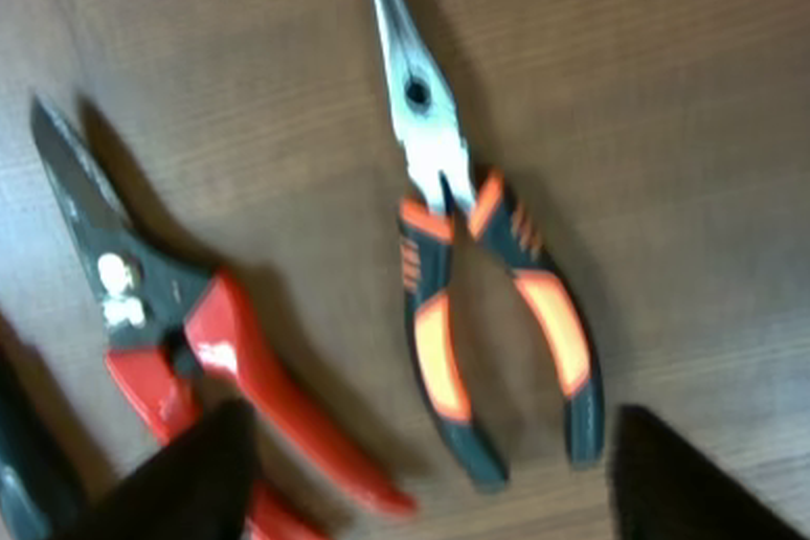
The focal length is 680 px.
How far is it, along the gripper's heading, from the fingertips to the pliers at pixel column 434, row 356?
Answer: Close to 88 mm.
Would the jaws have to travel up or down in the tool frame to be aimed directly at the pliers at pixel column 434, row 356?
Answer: The gripper should go down.
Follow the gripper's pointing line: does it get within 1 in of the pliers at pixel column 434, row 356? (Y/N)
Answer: N.
